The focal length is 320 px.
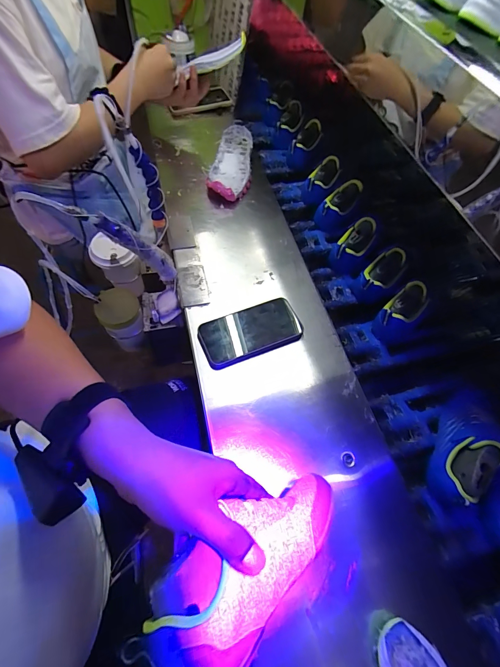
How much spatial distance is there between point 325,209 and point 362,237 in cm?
11.5

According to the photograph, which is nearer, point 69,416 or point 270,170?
point 69,416

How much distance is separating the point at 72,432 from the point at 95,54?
754mm

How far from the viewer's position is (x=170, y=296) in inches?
23.34

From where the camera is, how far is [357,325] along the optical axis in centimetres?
60.1

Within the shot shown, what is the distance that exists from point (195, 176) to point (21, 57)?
1.128ft

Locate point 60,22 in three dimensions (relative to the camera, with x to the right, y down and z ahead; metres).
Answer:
(-0.321, -0.527, 0.540)

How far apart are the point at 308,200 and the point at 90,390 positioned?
2.206ft

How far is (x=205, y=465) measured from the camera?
26.1 centimetres

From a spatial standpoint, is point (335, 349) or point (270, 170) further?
point (270, 170)

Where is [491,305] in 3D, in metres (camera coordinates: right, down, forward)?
(0.504, -0.059, 0.664)

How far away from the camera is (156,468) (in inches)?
9.54

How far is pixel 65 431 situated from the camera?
9.99 inches

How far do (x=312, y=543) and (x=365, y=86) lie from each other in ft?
3.242

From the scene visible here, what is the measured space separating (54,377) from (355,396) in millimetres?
401

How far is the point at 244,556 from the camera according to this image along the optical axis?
0.221 metres

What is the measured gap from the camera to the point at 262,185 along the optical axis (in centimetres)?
76.6

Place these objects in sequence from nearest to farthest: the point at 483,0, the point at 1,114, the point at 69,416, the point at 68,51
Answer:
the point at 69,416 < the point at 483,0 < the point at 1,114 < the point at 68,51

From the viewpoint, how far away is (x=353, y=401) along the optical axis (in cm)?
49.2

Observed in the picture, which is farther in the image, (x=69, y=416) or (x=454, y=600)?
(x=454, y=600)

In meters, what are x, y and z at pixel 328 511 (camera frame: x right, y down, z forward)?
(0.070, 0.159, 0.285)

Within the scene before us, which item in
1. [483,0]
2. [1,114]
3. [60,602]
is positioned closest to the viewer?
[60,602]

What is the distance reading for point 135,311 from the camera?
0.575 m
